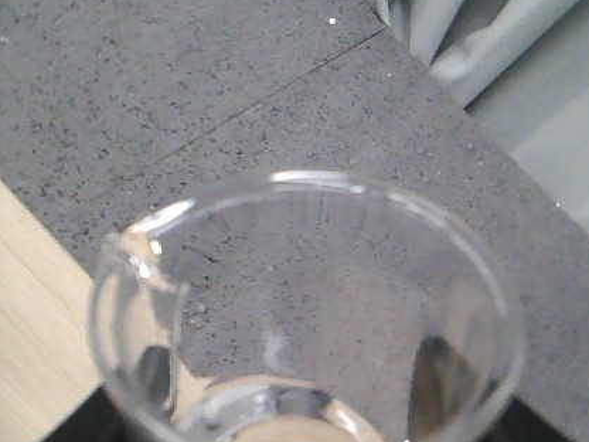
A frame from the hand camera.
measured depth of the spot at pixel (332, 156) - 42.4 centimetres
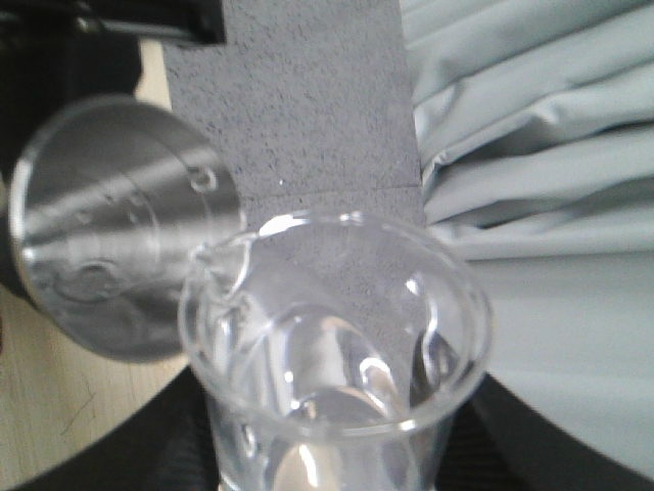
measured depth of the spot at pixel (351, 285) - 11.8 centimetres
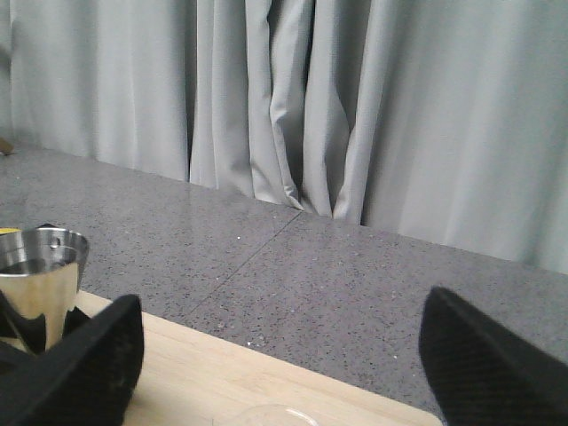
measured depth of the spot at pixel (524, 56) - 48.2 centimetres
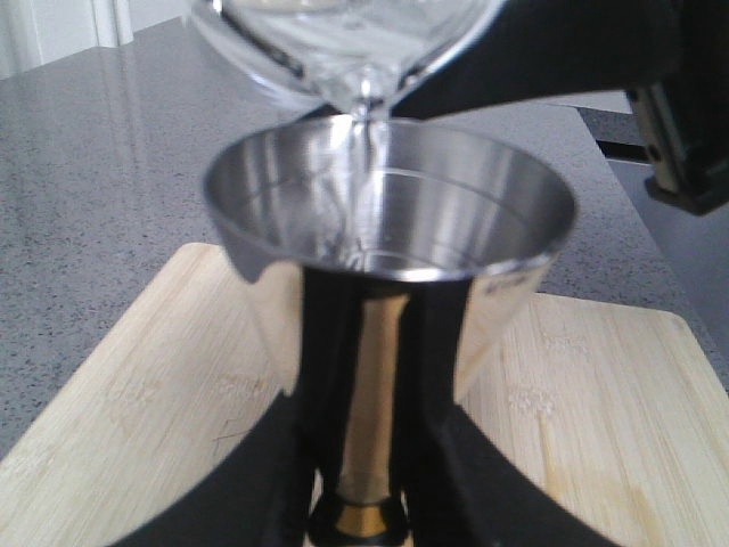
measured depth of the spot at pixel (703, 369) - 26.5 centimetres
